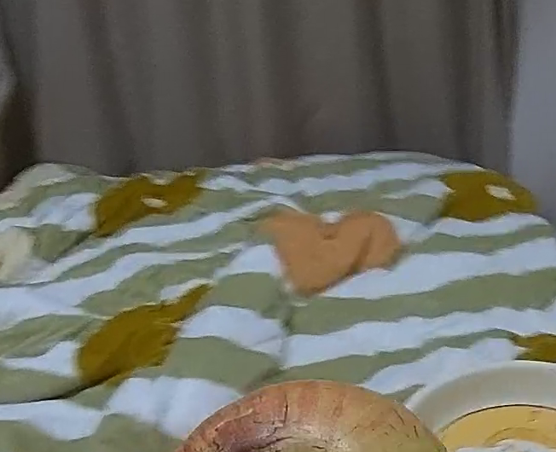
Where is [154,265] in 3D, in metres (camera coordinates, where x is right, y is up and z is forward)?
(-0.196, -0.060, 1.003)

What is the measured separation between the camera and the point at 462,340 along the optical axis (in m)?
0.759

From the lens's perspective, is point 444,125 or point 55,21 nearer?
point 55,21

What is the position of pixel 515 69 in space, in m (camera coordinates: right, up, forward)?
(0.528, 0.376, 1.358)

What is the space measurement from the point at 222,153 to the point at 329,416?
1432 millimetres

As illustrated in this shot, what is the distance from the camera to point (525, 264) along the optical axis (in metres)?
0.920

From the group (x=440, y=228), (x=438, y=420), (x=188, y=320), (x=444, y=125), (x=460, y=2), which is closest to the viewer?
(x=438, y=420)

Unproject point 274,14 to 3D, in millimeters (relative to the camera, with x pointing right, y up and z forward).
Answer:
(-12, 479, 1385)

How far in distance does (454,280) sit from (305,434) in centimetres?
84.1

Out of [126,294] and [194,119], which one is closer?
[126,294]

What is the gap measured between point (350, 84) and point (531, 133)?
0.434 meters

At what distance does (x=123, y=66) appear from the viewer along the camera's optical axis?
4.601ft

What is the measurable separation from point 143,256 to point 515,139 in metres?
0.893

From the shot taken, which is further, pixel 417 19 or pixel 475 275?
pixel 417 19

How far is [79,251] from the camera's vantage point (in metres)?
1.104

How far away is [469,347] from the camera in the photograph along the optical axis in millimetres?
717

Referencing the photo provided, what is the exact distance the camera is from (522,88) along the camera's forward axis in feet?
4.384

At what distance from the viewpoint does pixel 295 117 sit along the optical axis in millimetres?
1510

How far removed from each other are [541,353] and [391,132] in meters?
0.994

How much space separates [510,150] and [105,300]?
0.996 m

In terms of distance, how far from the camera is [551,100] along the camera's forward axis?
4.040ft

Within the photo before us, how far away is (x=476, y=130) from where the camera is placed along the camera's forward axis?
149.6cm

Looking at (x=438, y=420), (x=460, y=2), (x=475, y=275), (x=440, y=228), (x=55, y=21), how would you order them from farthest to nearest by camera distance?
(x=460, y=2), (x=55, y=21), (x=440, y=228), (x=475, y=275), (x=438, y=420)
